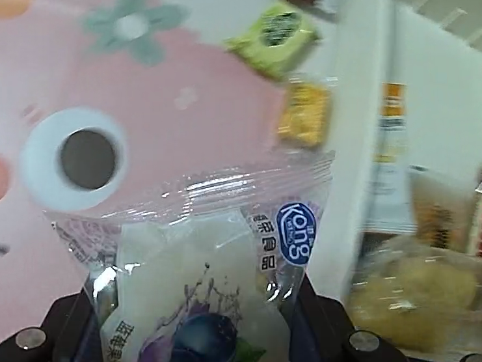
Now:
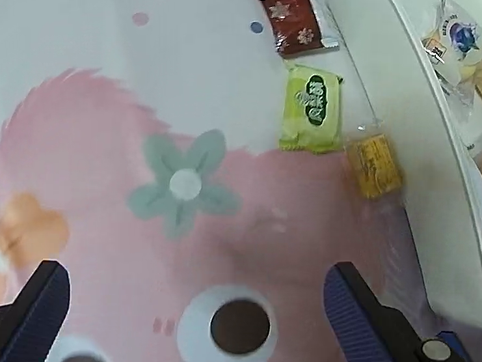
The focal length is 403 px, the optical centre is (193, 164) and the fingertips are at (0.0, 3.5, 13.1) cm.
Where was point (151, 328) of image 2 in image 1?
[22, 109]
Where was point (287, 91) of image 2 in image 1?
[263, 14]
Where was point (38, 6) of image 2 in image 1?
out of view
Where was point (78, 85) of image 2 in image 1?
out of view
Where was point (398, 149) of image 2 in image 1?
[334, 113]
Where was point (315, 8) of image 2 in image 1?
out of view
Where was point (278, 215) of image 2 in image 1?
[188, 94]
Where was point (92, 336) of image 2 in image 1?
out of view
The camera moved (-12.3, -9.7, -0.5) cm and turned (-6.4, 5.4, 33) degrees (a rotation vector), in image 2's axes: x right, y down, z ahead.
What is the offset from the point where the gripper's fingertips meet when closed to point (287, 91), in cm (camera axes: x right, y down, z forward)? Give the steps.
Same point in image 1: (263, 14)
Lens distortion: significant, but it mostly cancels in the depth
With the camera's turn undone = (263, 14) rotated by (6.4, -5.4, -33) degrees = (119, -41)
Shift in x = 119 - 287 = -168 px
Pixels from centre = 119 - 193 = -74 px
Depth = (focal length × move right - pixels from centre × move ahead) / shift = (403 × (-12.3) - (-74) × (-0.5)) / (-168) = (-4956.9 - 37) / (-168) = -4993.9 / (-168) = 29.7 cm
Right of the camera ≈ 7.2 cm
Down from the camera ≈ -5.5 cm
From the fingertips = (right, down, depth) - fingertips = (7.2, -5.5, 29.7) - (0.0, 3.5, 13.1) = (7.2, -9.0, 16.6) cm
Between the fingers? no
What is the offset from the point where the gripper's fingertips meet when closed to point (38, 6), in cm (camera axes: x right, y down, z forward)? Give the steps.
Same point in image 1: out of view, so can't triangulate
Depth by eye ≈ 28.7 cm
Right of the camera ≈ -12.3 cm
Down from the camera ≈ -12.6 cm
From the fingertips = (right, down, depth) - fingertips = (-12.3, -12.6, 28.7) - (0.0, 3.5, 13.1) = (-12.3, -16.1, 15.6) cm
Between the fingers? no
